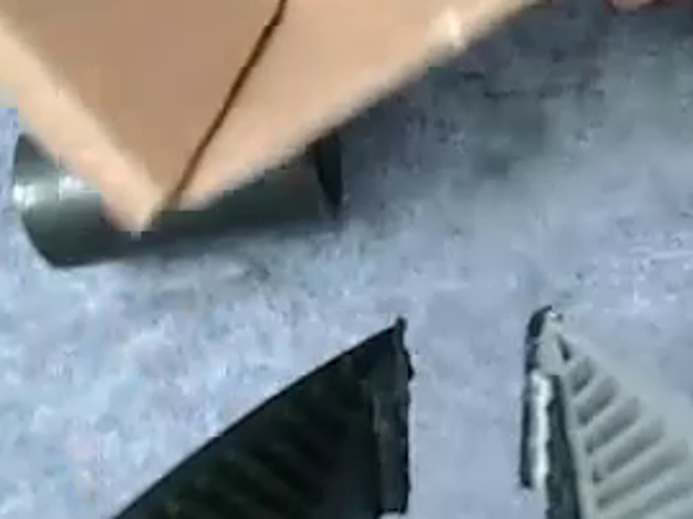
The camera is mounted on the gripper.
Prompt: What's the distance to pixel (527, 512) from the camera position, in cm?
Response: 16.9 cm

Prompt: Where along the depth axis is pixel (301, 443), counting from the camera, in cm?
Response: 11.4 cm

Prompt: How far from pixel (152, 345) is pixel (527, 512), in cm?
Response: 5.9 cm

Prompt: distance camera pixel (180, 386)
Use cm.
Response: 16.4 cm

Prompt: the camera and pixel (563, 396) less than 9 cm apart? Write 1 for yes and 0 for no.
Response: 0

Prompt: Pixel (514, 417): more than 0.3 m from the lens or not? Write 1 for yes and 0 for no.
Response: 0

